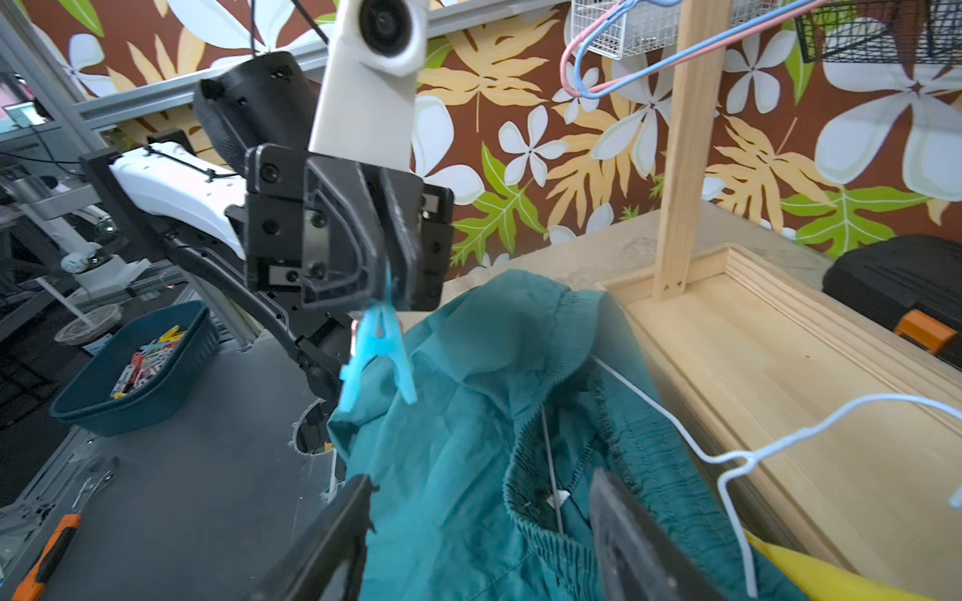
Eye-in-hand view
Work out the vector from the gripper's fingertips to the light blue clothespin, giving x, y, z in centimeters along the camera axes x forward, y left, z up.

(2.9, 3.8, 4.4)

